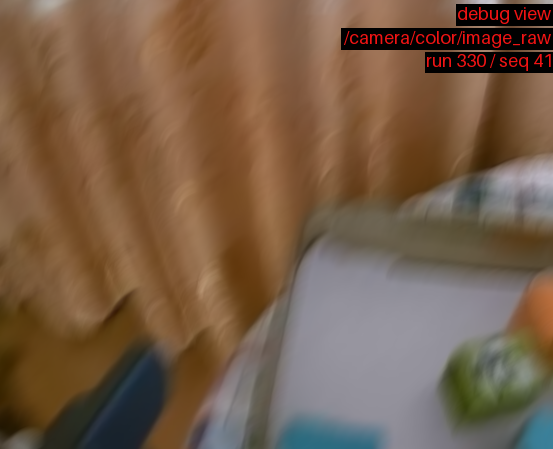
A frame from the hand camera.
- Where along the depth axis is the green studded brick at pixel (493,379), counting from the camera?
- Roughly 189 mm
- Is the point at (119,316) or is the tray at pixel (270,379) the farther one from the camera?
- The point at (119,316)
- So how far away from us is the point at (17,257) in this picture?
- Roughly 836 mm
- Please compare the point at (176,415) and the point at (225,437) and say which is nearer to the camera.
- The point at (225,437)
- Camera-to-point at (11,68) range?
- Roughly 603 mm
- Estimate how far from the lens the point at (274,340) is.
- Roughly 210 mm
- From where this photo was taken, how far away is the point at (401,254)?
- Roughly 273 mm
